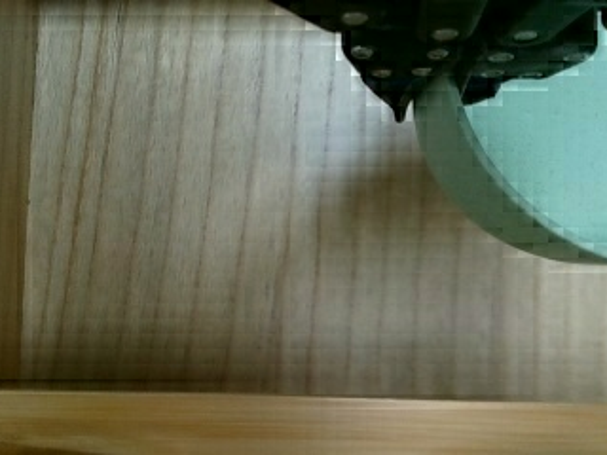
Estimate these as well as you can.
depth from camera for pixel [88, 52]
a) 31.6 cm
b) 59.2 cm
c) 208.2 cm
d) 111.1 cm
a

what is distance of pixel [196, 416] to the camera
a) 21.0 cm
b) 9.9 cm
a

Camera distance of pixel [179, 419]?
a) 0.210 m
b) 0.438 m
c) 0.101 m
a

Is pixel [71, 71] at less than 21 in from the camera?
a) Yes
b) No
a

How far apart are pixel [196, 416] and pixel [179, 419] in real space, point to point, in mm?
6 mm

